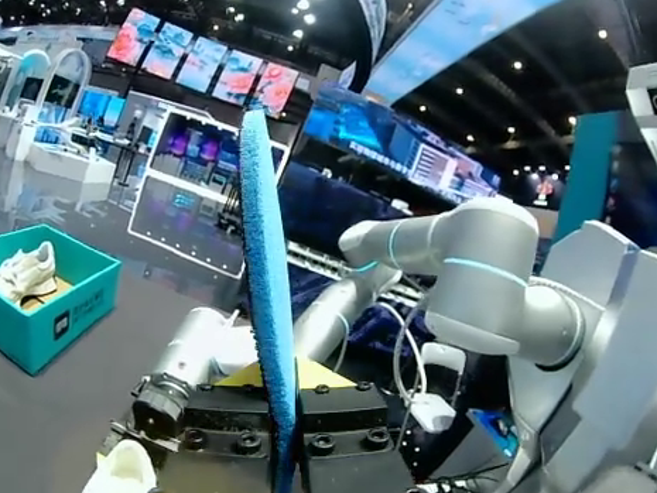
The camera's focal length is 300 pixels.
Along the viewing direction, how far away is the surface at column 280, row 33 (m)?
4.715
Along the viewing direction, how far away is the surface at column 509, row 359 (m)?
0.483
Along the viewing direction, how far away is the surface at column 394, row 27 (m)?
3.819
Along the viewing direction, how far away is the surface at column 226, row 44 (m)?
5.155
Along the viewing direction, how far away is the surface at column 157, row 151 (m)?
5.111
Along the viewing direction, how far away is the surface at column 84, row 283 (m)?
0.455
